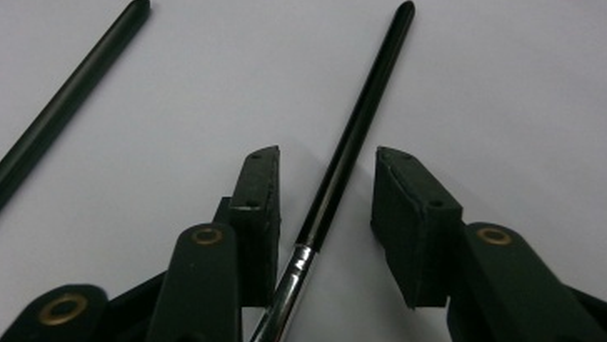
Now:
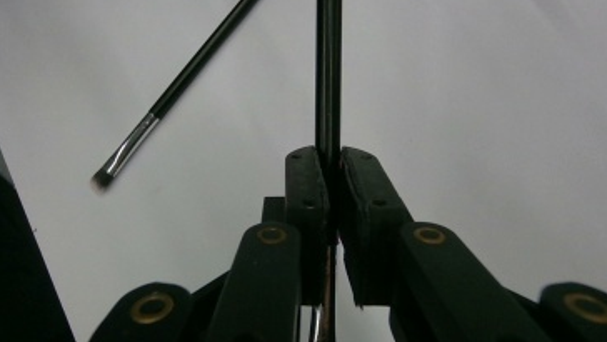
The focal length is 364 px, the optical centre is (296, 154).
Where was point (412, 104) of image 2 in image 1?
[414, 126]
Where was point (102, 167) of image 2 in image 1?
out of view
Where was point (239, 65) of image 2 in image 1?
[118, 122]
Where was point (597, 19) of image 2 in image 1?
out of view
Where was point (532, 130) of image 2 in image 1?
[600, 129]
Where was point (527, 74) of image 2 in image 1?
[554, 55]
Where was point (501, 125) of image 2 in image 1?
[553, 131]
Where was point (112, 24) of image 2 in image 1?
out of view
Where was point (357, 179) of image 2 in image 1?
on the gripper
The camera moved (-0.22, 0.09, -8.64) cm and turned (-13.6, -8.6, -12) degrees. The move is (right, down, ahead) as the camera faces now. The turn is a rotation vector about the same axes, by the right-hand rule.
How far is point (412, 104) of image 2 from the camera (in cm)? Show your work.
Match in image 1: (414, 126)
Lens distortion: small
Corrected for the turn = (414, 126) rotated by (13.6, 8.6, 12) degrees = (498, 66)
Disparity in x = 498 − 412 = 86 px
Pixels from centre = 498 − 296 = 202 px
Depth = (focal length × move right − pixels from centre × move ahead) / disparity = (364 × (-0.22) − 202 × (-8.64)) / 86 = (-80.08 − (-1745.28)) / 86 = 1665.2 / 86 = 19.4 cm
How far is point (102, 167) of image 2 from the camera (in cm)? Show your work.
Match in image 1: out of view, so can't triangulate
Depth by eye ≈ 19.9 cm
